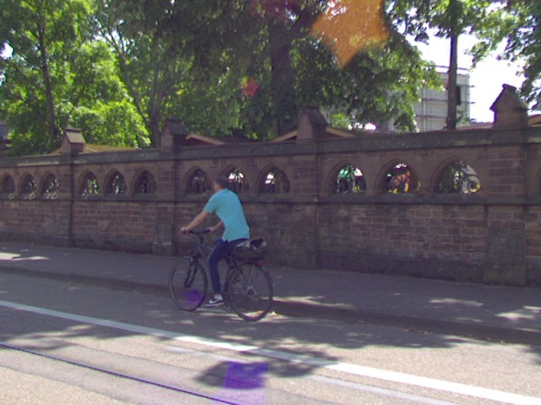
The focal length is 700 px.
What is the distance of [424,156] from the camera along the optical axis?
11.2 m

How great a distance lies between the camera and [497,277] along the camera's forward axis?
10.3 metres

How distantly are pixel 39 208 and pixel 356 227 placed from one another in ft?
29.8

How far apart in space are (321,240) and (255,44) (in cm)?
728

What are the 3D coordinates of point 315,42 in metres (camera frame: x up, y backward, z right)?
(4.37, -19.58, 1.25)

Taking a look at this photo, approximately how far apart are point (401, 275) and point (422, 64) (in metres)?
9.49

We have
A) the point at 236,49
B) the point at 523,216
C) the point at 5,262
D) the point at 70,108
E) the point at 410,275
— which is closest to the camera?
the point at 523,216

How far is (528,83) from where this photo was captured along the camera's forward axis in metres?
30.7

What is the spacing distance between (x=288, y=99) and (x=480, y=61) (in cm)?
1907

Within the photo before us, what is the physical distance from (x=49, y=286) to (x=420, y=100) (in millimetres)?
12344

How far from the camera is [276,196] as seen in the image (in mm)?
12979

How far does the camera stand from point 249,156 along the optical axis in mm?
13212

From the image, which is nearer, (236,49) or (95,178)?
(95,178)

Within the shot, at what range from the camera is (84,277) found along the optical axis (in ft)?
39.9

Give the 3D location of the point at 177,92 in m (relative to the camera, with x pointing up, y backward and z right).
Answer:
(5.89, -37.85, -5.11)

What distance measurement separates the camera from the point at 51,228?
55.8ft

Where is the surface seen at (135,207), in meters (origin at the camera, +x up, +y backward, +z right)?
(-0.11, -15.11, -2.96)

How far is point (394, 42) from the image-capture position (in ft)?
63.2

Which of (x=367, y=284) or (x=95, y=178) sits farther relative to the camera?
(x=95, y=178)

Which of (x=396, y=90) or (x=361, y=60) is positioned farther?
(x=396, y=90)

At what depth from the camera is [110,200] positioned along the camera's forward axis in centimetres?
1564

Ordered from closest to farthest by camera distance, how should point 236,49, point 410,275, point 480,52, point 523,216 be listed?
point 523,216, point 410,275, point 236,49, point 480,52

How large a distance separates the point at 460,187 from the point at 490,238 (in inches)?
37.0
